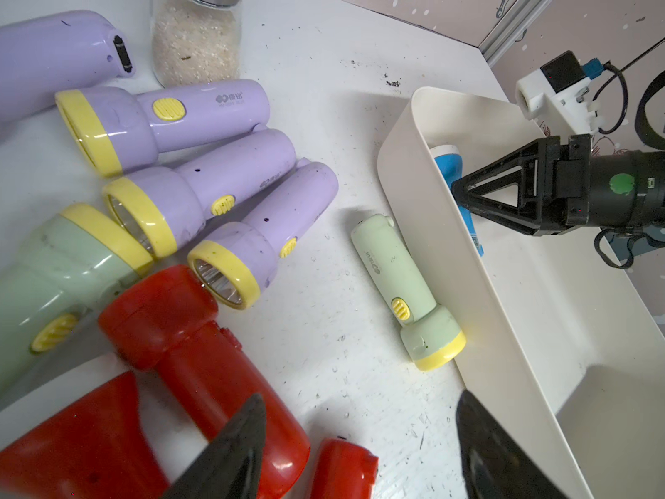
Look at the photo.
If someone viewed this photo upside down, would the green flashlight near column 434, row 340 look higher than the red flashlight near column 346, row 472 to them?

No.

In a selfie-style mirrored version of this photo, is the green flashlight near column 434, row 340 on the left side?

Yes.

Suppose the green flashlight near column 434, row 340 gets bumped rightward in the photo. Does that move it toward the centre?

No.

